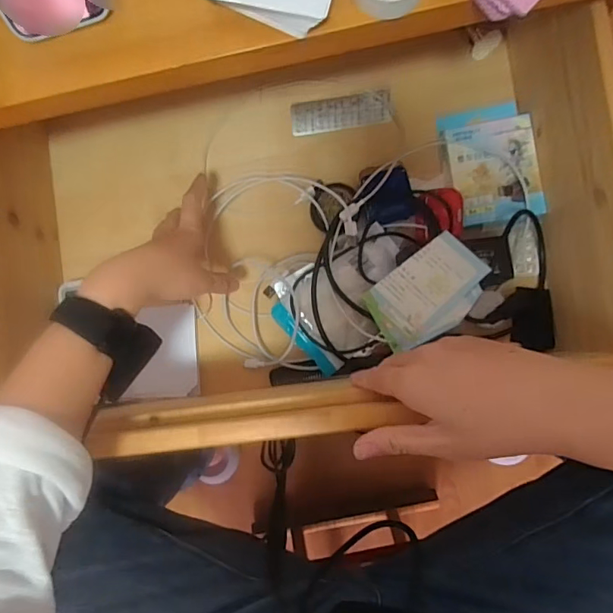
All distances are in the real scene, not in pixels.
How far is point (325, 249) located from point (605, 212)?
0.781 ft

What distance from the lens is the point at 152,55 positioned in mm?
358

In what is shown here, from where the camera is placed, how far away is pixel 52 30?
0.336m

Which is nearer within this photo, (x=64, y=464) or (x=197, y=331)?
(x=64, y=464)

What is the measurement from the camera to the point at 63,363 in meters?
0.289

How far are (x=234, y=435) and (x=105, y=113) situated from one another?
1.396 feet

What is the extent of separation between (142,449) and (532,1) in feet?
1.369

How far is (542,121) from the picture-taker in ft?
1.651

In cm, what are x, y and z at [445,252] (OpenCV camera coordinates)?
(12.9, -5.0, 46.1)

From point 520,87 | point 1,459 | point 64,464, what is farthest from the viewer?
point 520,87

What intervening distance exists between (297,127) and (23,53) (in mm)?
286

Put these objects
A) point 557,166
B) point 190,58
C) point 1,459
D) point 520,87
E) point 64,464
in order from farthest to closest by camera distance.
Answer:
point 520,87
point 557,166
point 190,58
point 64,464
point 1,459

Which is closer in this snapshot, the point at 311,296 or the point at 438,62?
the point at 311,296

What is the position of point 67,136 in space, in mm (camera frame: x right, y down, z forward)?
(-295, -207, 542)

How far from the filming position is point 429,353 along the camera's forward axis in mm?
319

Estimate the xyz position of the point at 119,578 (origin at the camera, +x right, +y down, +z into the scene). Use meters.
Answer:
(-0.155, 0.224, 0.351)

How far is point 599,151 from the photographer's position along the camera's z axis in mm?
415

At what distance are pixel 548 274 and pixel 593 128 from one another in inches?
5.89

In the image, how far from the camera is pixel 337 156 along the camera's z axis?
1.767 ft

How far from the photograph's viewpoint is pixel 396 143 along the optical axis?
0.529m

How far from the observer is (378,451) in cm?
32.7

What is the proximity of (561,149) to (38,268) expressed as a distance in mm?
547

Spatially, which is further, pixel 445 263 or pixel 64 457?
pixel 445 263
